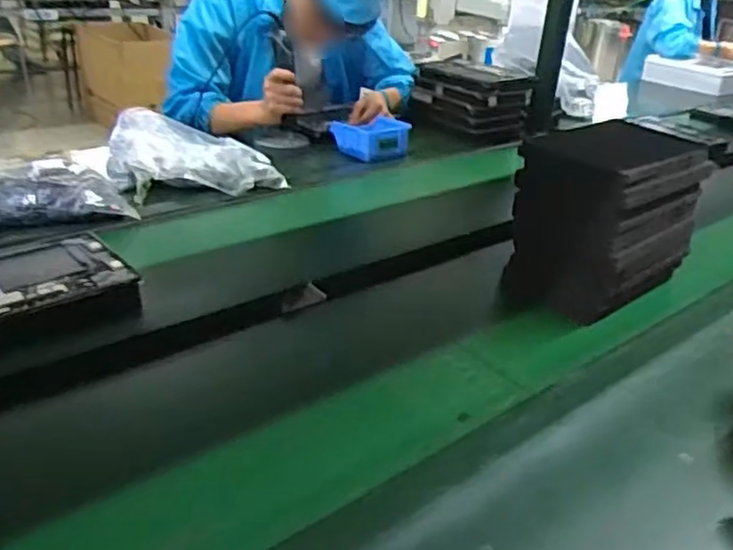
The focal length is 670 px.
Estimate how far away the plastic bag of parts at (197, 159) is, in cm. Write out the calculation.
Endpoints: (108, 176), (278, 170)
True span ≈ 29.7 cm
Apparent span = √((278 - 108)² + (176 - 170)²) = 170 px
Distance = focal length · true span / apparent span = 670 · 29.7 / 170 = 117.1 cm
